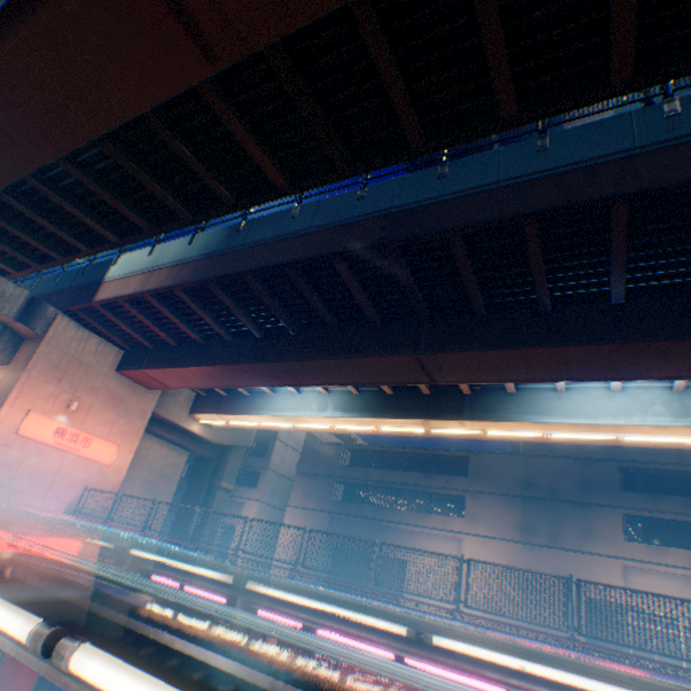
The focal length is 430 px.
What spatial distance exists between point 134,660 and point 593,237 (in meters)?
11.6

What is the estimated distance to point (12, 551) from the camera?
506 cm

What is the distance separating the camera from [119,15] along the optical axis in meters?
6.56

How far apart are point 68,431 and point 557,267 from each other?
20.7 m

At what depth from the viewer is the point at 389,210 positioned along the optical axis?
1229 cm

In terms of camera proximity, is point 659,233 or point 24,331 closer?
point 659,233

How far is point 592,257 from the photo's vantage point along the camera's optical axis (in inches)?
425

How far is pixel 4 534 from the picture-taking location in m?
4.95

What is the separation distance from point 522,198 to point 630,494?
25.1 m

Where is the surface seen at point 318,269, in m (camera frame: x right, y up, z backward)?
(-0.89, 2.39, -13.87)

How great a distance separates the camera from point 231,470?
28882 mm

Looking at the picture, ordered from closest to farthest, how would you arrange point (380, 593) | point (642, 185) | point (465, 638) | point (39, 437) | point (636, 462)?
point (465, 638) → point (642, 185) → point (380, 593) → point (39, 437) → point (636, 462)

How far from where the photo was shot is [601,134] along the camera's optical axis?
10.1m

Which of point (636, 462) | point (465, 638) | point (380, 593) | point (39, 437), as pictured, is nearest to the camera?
point (465, 638)

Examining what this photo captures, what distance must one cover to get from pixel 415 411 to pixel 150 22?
50.9 feet

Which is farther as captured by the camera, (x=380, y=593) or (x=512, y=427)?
(x=512, y=427)

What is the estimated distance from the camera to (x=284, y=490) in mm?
42306

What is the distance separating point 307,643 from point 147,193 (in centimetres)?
1273

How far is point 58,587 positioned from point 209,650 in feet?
2.89

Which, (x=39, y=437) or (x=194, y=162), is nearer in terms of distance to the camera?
(x=194, y=162)

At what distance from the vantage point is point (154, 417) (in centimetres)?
2472

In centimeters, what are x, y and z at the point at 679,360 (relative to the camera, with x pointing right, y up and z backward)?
(847, -42, -1094)

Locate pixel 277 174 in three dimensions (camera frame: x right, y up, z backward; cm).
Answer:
(-162, 404, -1040)
